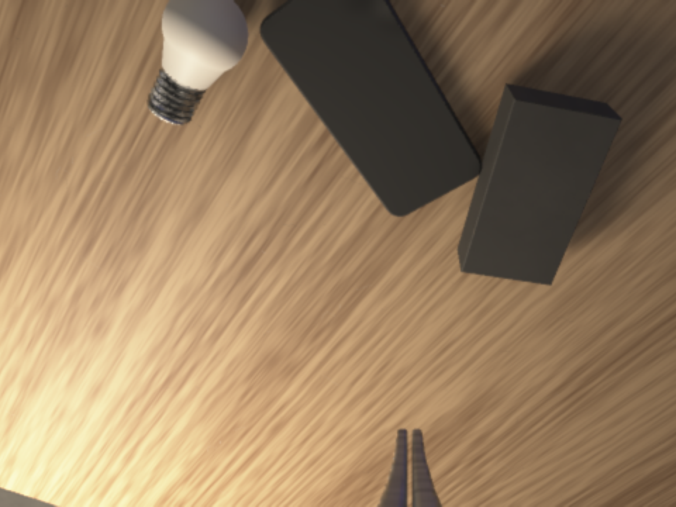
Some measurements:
Prompt: In which direction and by how much should the end effector translate sideways to align with the phone? (in mm)
Response: 21 to the left

Prompt: What is the forward (approach-axis) distance from the jaw tips to the phone? (in mm)
Response: 248

Prompt: How far ahead of the fingertips is the box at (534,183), measured along the gripper's pointing direction? (in mm)
Response: 229

Prompt: Hey, is the hand aimed at the point at (286,75) to within about 50 mm? Answer yes or no.
Response: no

Prompt: I need the distance from the fingertips to the bulb. (in mm)
Response: 241

Prompt: Which way should the end effector shift to line up with the box, left or right?
Response: right

Prompt: What is the distance between the camera and the point at (106,292)? (in mm)
Response: 409

